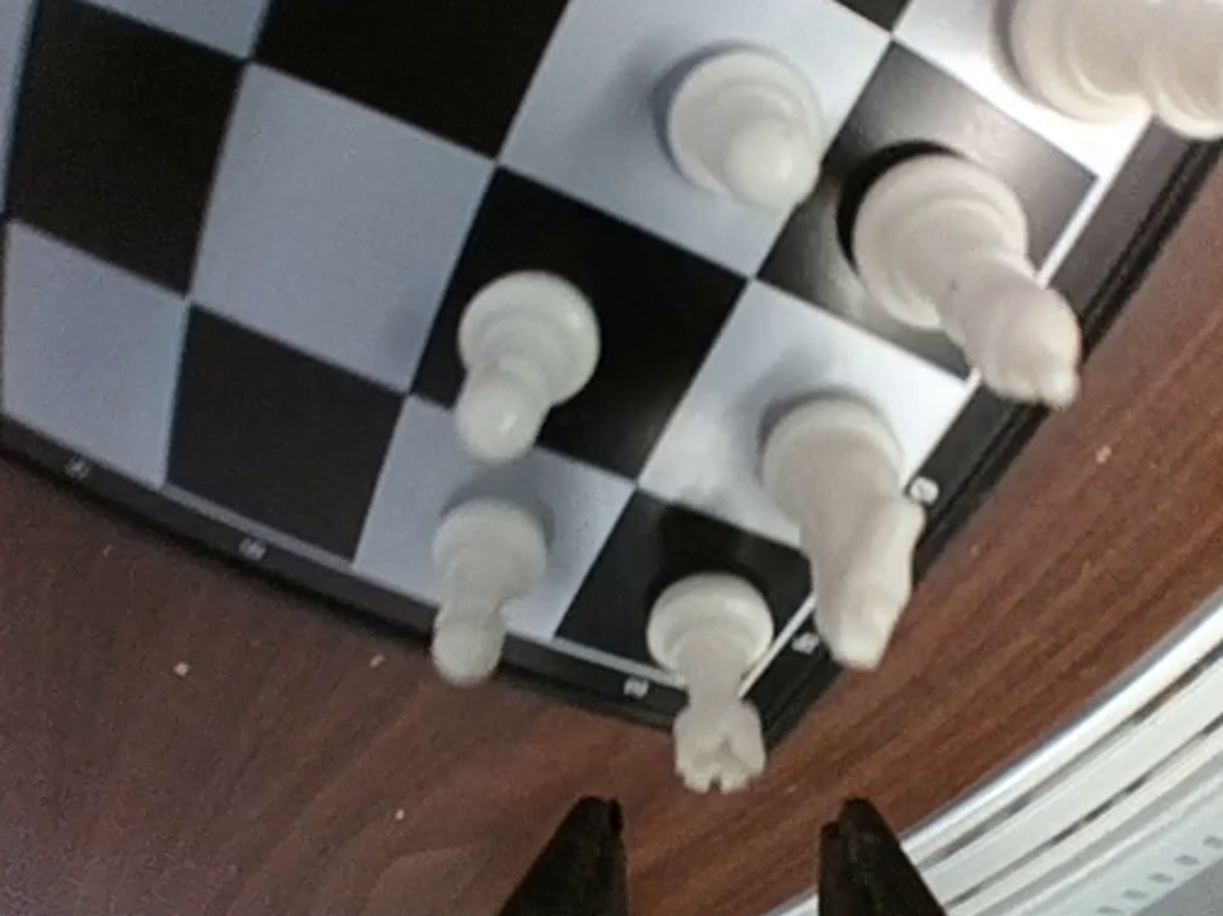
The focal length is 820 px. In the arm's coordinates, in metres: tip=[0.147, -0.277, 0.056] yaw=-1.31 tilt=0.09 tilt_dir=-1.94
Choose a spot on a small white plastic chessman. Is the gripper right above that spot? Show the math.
Small white plastic chessman: at (710, 624)
Going straight down, the gripper lands at: (719, 801)
Offset right in the picture ≈ -0.001 m
Offset up in the picture ≈ 0.014 m
Picture right, in the arm's axes = (cos(yaw), sin(yaw)) = (cos(-1.31), sin(-1.31)) = (0.258, -0.966)
Picture up, in the arm's axes = (-sin(yaw), cos(yaw)) = (0.966, 0.258)
Move = offset right × picture right + offset up × picture up = -0.001 × (0.258, -0.966) + 0.014 × (0.966, 0.258) = (0.013, 0.005) m
New position = tip + move = (0.147, -0.277) + (0.013, 0.005) = (0.160, -0.272) m
Distance to move = √(0.013² + 0.005²) = 0.014 m
Lined up (within 0.02 m)? 0.014 < 0.02, so yes
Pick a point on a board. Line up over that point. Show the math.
Board: at (283, 71)
Going straight down, the gripper lands at: (719, 801)
Offset right in the picture ≈ -0.047 m
Offset up in the picture ≈ 0.088 m
Picture right, in the arm's axes = (cos(yaw), sin(yaw)) = (cos(-1.31), sin(-1.31)) = (0.258, -0.966)
Picture up, in the arm's axes = (-sin(yaw), cos(yaw)) = (0.966, 0.258)
Move = offset right × picture right + offset up × picture up = -0.047 × (0.258, -0.966) + 0.088 × (0.966, 0.258) = (0.073, 0.068) m
New position = tip + move = (0.147, -0.277) + (0.073, 0.068) = (0.220, -0.209) m
Distance to move = √(0.073² + 0.068²) = 0.100 m
Lined up already (within 0.02 m)? 0.100 ≥ 0.02, so no
